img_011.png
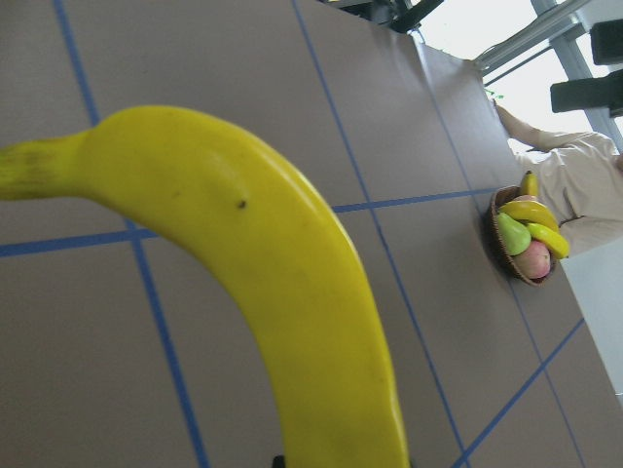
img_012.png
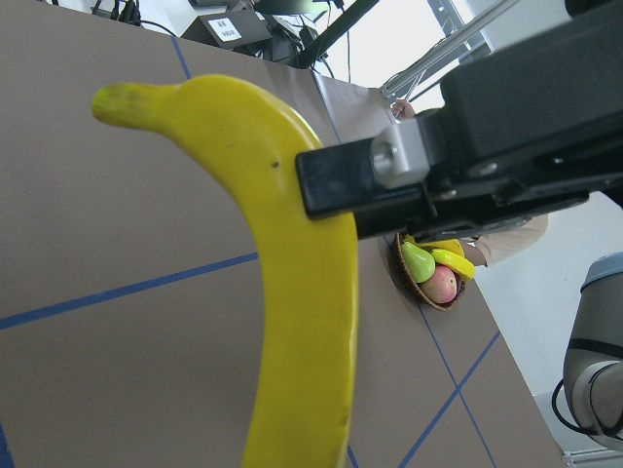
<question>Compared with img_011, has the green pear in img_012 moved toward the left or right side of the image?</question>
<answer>left</answer>
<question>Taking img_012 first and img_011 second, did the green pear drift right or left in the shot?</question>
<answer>right</answer>
